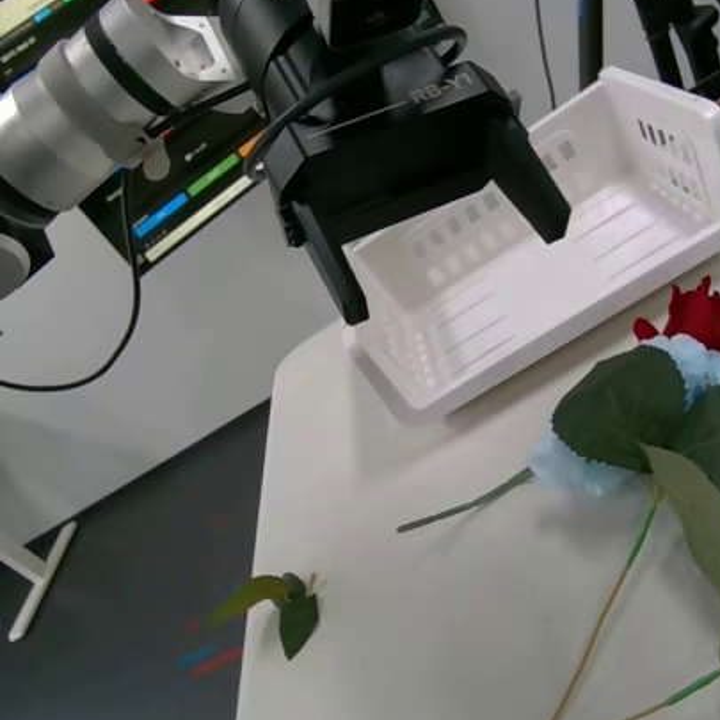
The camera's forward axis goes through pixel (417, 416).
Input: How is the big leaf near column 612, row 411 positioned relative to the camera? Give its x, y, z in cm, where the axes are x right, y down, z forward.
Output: (12.5, -0.3, 45.0)
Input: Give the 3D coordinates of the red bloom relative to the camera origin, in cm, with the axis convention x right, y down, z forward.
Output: (19.8, -7.2, 48.5)
